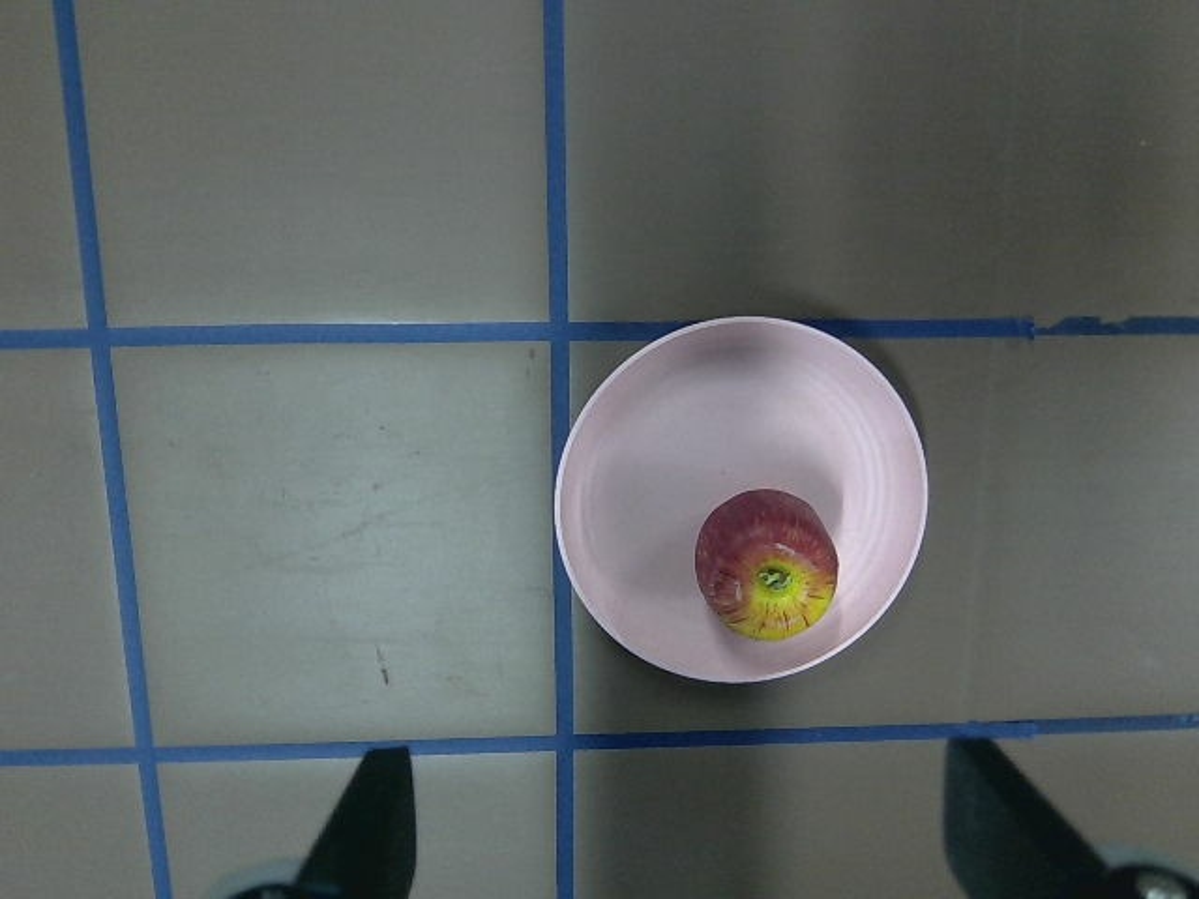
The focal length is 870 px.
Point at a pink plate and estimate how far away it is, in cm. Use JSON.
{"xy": [731, 407], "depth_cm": 47.4}
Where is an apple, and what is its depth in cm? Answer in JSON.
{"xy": [763, 547], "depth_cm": 42.0}
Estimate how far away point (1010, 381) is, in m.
0.482
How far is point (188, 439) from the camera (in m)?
0.468
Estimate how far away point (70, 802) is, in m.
0.505
